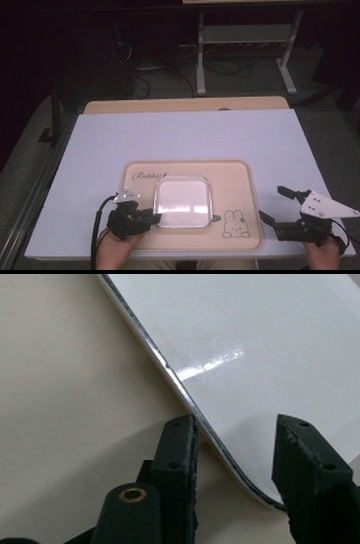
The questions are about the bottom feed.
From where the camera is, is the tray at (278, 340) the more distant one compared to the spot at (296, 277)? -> no
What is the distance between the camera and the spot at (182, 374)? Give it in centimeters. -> Depth: 14 cm.
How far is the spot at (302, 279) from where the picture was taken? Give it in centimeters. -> 19 cm.
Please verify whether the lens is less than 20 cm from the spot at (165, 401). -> yes
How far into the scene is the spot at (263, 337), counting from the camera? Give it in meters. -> 0.16 m from the camera.
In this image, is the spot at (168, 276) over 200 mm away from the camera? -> no
